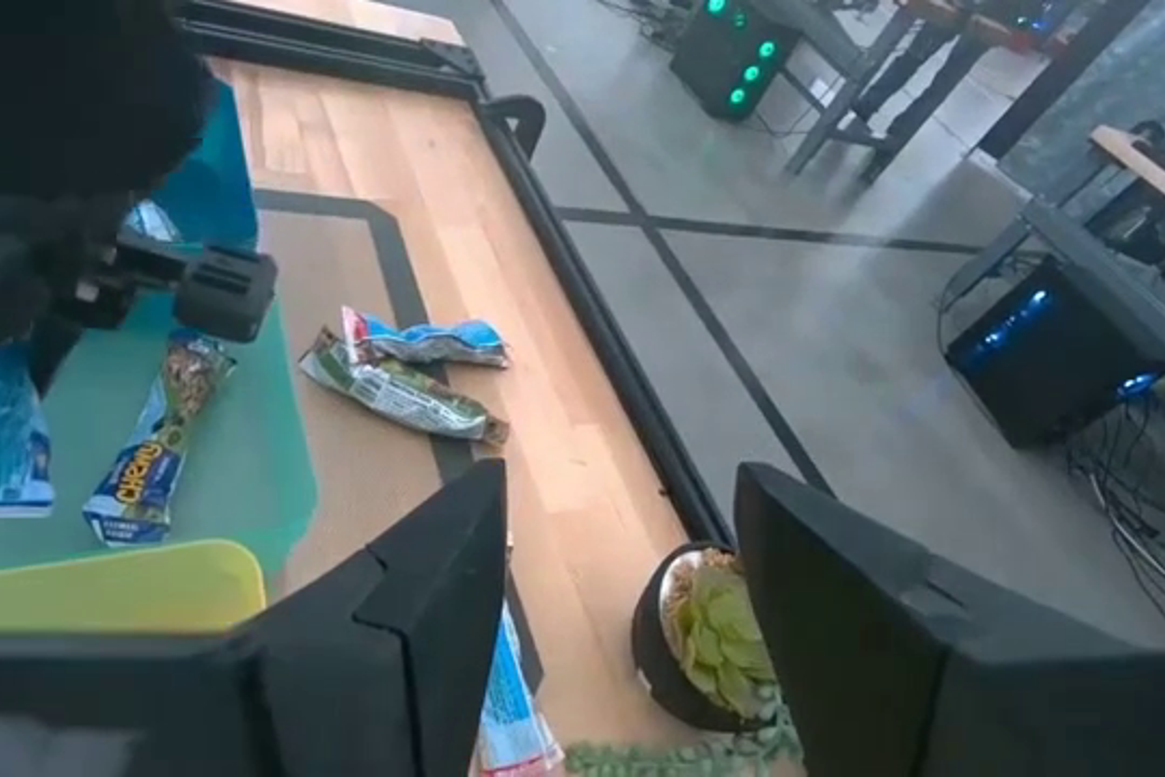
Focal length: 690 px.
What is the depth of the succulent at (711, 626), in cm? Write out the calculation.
Actual size ≈ 7.5 cm
Opposite edges: (692, 569), (740, 714)
Apparent size = √((740 - 692)² + (714 - 569)²) = 153 px
Distance = focal length · actual size / apparent size = 690 · 7.5 / 153 = 33.8 cm
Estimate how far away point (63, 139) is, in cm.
19.5
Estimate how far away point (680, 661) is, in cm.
34.3
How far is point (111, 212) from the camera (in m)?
0.227
